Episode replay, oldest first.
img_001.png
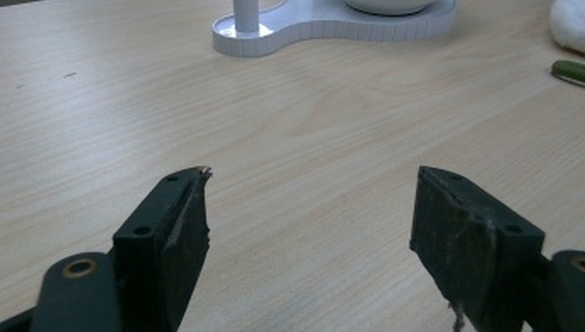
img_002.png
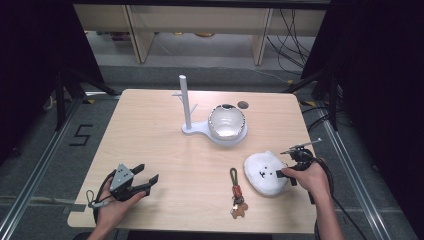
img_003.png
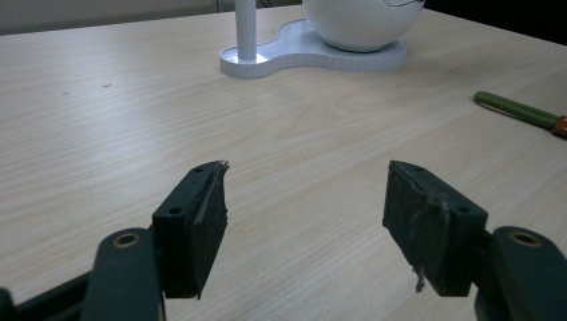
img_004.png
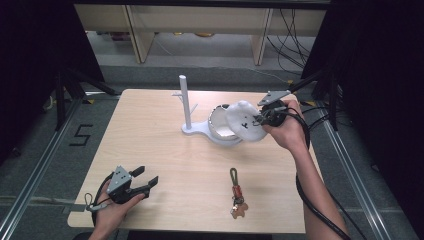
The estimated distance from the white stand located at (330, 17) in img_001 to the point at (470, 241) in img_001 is 0.275 meters.
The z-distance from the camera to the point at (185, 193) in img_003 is 0.077 meters.
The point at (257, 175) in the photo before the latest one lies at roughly 0.187 meters from the camera.
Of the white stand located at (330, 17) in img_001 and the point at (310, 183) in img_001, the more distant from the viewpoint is the white stand located at (330, 17) in img_001.
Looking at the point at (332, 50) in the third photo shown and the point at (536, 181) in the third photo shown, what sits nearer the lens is the point at (536, 181) in the third photo shown.
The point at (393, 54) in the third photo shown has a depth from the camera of 0.337 meters.
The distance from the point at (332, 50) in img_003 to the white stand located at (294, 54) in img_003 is 0.046 meters.
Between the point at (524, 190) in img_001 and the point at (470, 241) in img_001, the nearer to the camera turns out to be the point at (470, 241) in img_001.
